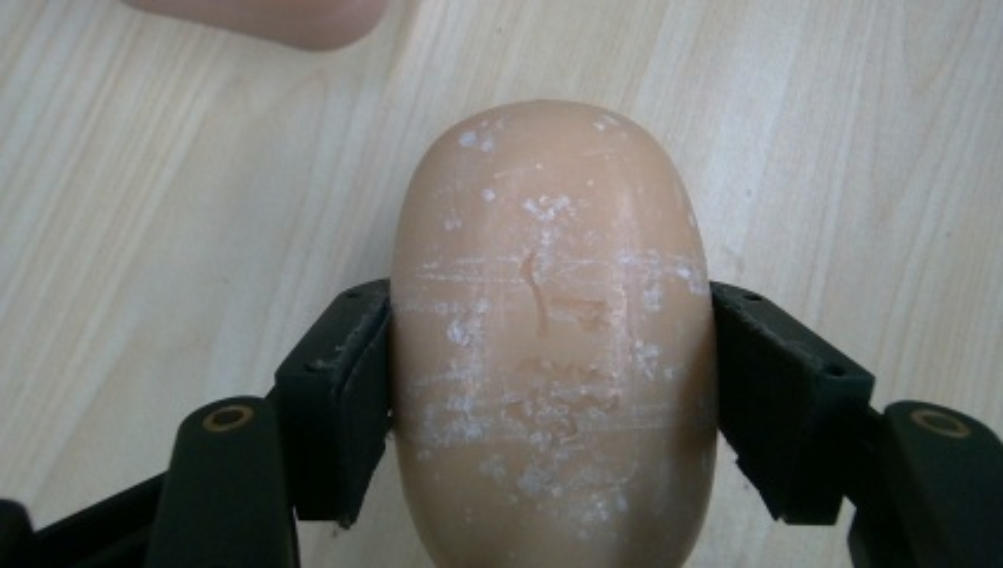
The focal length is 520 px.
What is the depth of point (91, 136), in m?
0.14
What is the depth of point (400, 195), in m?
0.14
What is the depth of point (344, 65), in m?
0.15
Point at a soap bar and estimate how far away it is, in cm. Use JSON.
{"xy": [554, 396], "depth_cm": 7.1}
